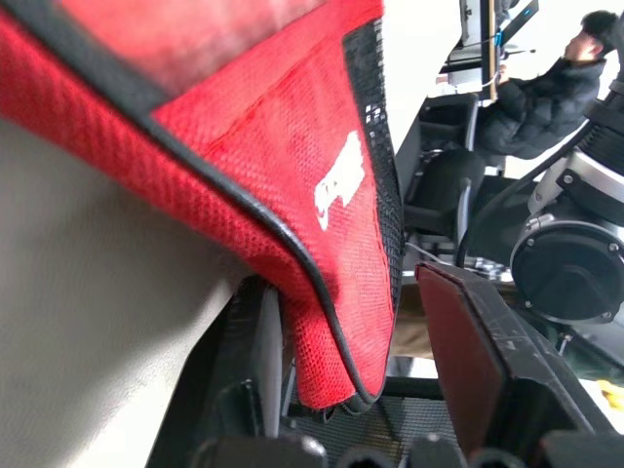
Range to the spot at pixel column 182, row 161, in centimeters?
It's 6.2 centimeters away.
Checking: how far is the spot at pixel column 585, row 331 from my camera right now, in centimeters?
Somewhere near 24.7 centimeters.
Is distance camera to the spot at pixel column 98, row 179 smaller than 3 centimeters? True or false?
false
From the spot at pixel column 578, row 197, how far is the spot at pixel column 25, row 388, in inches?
Around 11.5 inches, point to point.
